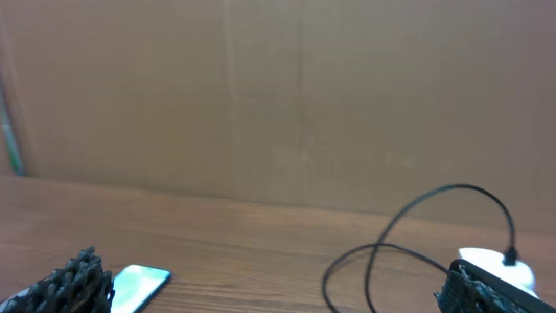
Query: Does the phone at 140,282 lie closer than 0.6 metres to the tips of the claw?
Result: Yes.
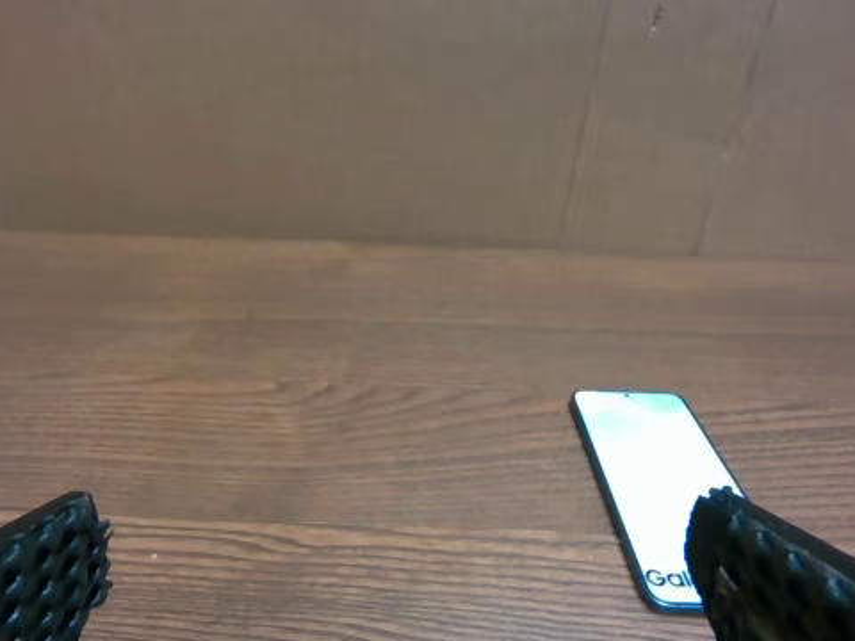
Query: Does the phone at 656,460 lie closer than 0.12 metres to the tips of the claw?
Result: No.
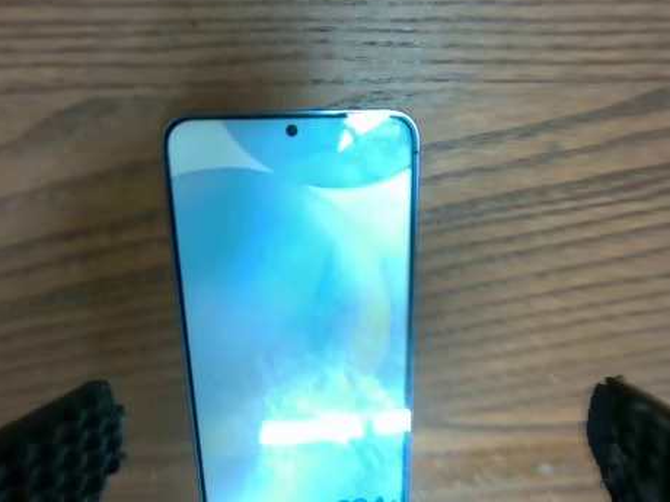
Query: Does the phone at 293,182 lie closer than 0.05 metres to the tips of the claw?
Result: No.
